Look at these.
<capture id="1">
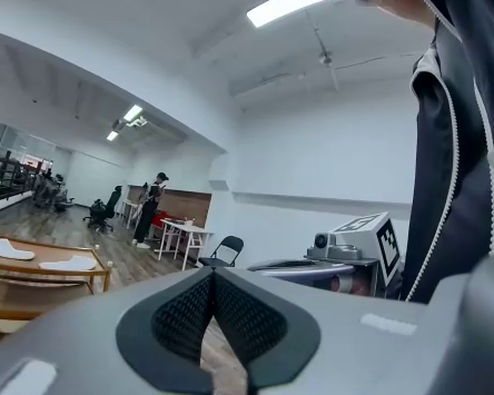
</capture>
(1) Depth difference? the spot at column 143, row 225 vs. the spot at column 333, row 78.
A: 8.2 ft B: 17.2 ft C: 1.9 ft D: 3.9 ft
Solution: D
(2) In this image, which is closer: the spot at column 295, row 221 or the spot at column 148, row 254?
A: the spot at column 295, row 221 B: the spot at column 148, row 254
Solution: A
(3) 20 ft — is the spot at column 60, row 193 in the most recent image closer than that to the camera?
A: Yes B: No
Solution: A
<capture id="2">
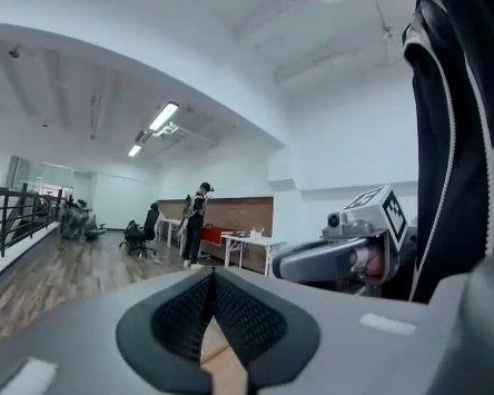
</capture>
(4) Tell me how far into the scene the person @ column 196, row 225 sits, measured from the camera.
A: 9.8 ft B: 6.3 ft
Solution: A
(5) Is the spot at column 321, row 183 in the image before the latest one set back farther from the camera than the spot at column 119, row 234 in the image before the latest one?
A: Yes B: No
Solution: B
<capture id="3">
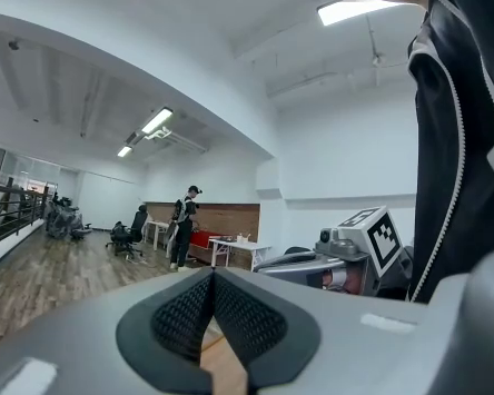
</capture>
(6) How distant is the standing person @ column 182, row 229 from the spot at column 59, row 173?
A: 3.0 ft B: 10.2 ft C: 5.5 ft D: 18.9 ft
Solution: D
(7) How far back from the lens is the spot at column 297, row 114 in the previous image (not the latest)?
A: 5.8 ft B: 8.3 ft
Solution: B
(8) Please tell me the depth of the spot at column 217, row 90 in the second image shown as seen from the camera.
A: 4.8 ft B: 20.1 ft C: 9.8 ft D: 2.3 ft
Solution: A
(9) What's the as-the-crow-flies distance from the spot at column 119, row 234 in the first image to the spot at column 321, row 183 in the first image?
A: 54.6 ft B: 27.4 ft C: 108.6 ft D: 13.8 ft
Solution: D
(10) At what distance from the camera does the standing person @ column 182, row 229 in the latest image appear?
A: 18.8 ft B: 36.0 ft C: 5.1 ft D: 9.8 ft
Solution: D
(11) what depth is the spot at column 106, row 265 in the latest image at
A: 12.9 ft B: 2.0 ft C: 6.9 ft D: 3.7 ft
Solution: C
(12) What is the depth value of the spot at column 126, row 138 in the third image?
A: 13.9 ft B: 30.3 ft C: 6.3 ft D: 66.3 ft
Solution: A
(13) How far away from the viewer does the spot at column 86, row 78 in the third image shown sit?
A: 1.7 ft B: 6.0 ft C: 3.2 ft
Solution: B
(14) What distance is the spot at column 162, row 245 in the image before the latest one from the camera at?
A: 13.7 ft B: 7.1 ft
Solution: A
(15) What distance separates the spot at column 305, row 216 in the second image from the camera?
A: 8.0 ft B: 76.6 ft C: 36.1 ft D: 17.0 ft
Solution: A
